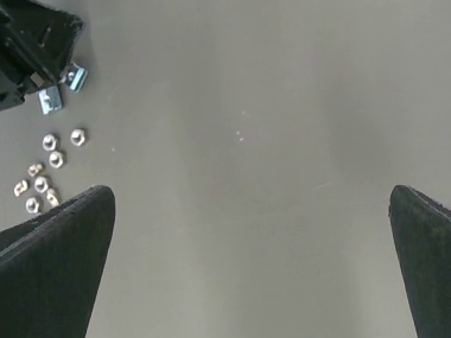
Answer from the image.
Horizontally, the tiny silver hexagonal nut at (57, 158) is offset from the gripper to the left.
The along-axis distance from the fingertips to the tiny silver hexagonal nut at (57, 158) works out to 15.3cm.
